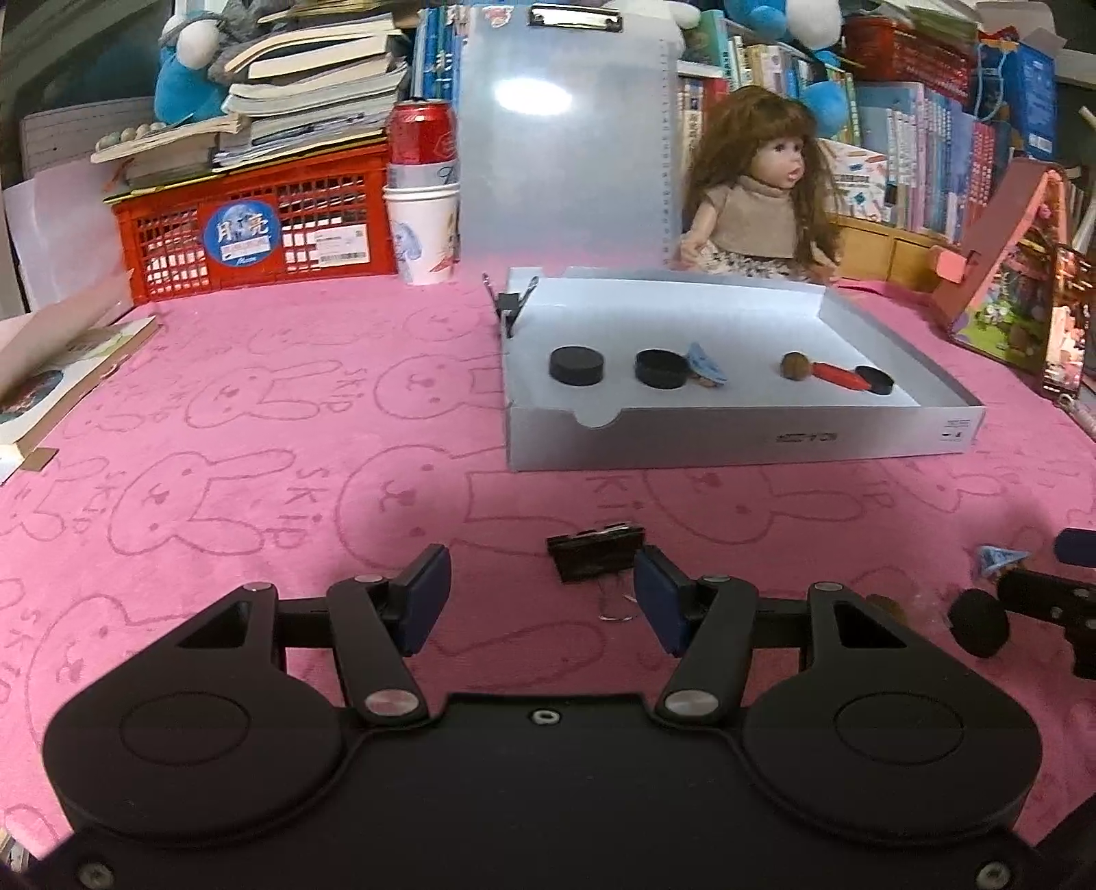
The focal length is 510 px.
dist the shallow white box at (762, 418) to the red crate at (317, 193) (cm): 48.9
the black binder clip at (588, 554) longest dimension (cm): 3.5
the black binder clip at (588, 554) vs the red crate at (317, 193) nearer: black binder clip
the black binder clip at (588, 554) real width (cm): 1.8
